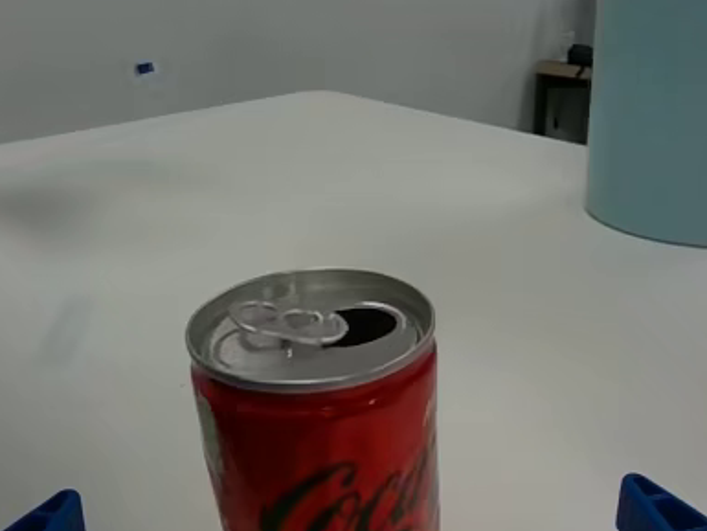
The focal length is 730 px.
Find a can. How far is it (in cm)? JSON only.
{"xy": [322, 498], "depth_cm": 13.9}
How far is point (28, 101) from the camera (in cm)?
127.3
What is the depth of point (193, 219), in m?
0.537
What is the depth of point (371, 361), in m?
0.137
